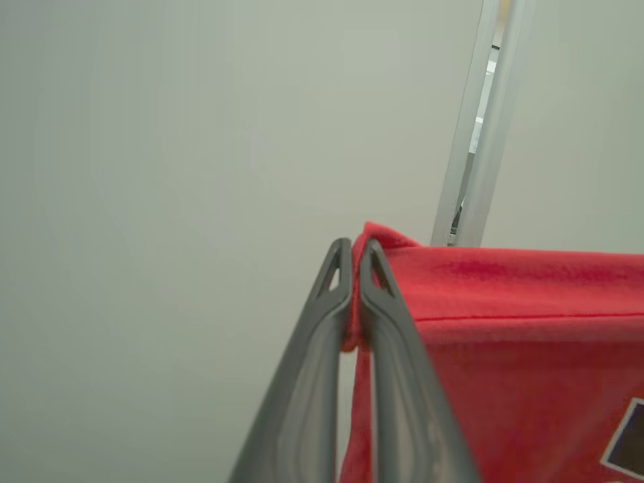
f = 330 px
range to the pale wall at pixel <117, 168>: 16.4 inches
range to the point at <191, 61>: 15.9 inches
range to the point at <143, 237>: 17.1 inches
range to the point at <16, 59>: 14.8 inches
